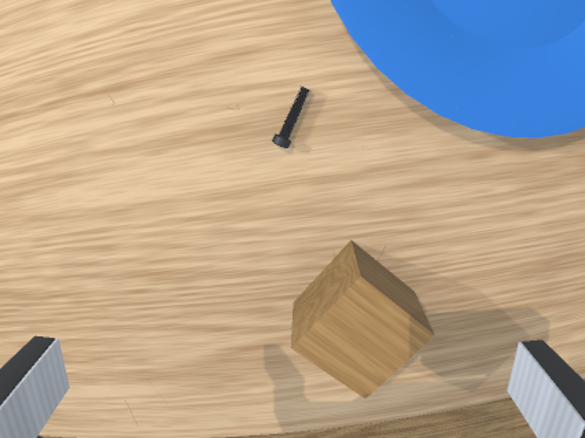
Before approaching the bolt, the arm must first move 0.1 cm to the right and 4.5 cm up.
To be level with the spot at pixel (81,157), the gripper must still advance 12.4 cm.
For a straight-on approach to the spot at pixel (81,157), shift the end effector 9.7 cm to the left and 3.0 cm up.
The off-center distance of the block from the gripper centerline is 2.7 cm to the right.
